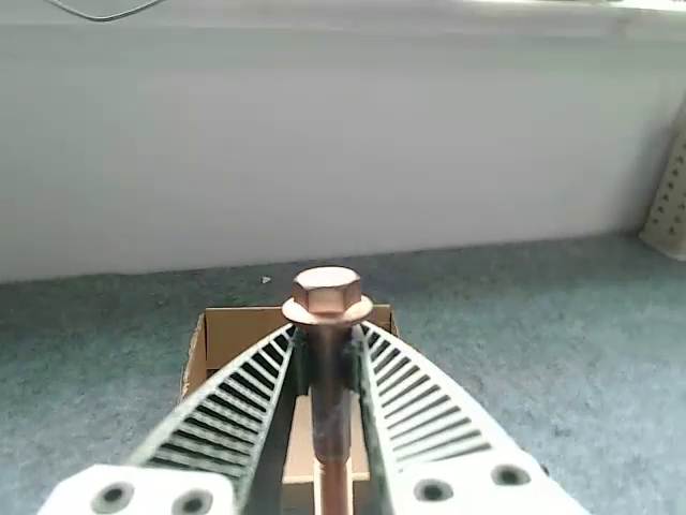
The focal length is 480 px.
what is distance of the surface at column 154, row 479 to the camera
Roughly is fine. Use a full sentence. In camera coordinates, the surface at column 154, row 479 has a depth of 3 inches.
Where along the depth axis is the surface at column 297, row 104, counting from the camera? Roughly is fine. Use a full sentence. The distance from the camera to the surface at column 297, row 104 is 18 inches.
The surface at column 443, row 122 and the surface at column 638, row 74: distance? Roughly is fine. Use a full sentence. The vector from the surface at column 443, row 122 to the surface at column 638, row 74 has a length of 9 inches.
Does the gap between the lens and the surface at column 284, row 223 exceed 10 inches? Yep.
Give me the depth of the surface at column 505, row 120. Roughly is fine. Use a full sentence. The camera is separated from the surface at column 505, row 120 by 21 inches.
